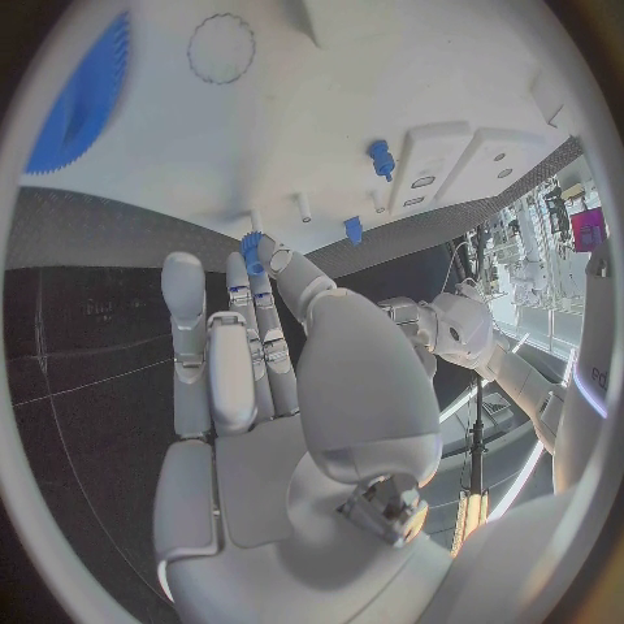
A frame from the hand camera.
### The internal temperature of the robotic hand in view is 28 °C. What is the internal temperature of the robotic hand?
The internal temperature of the robotic hand is 28 °C.

### Work out how far the surface at 410,190 is from the camera's viewpoint. A rough figure will do. Answer in a sentence.
The distance from the camera to the surface at 410,190 comes out to 0.14 m.

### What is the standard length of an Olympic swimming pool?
50 metres

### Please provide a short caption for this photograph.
Robotic hand beside a white work surface

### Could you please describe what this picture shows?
A wide-angle view shows a pale robotic hand reaching towards a white surface holding blue parts and short white pegs, with part of another robotic arm visible on the right.

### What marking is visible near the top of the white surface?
A dark, scalloped circular outline is visible on it.

